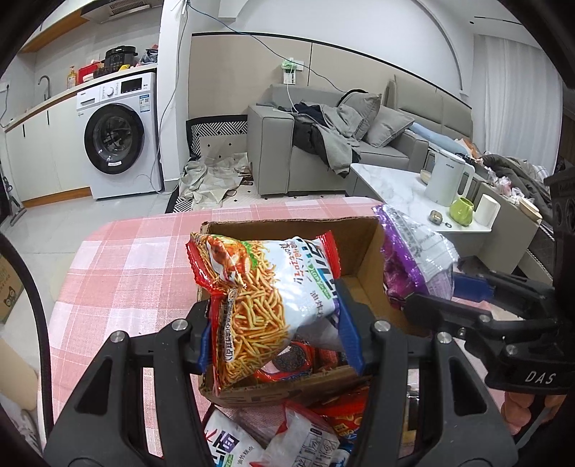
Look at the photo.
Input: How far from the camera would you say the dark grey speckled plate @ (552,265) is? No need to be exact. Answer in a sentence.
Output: I can't see the dark grey speckled plate here.
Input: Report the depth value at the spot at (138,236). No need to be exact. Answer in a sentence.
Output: Relative to the camera, the spot at (138,236) sits at a depth of 0.36 meters.
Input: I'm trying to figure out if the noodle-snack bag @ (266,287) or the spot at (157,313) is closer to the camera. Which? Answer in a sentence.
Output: Depth-wise, of the noodle-snack bag @ (266,287) and the spot at (157,313), the nearer is the noodle-snack bag @ (266,287).
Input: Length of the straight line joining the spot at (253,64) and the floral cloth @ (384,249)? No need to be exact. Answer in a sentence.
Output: This photo doesn't show any floral cloth.
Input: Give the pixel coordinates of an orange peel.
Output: There isn't an orange peel in this view.
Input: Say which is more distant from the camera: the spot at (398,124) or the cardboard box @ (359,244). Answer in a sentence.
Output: Looking at the spot at (398,124) and the cardboard box @ (359,244), the one further back is the spot at (398,124).
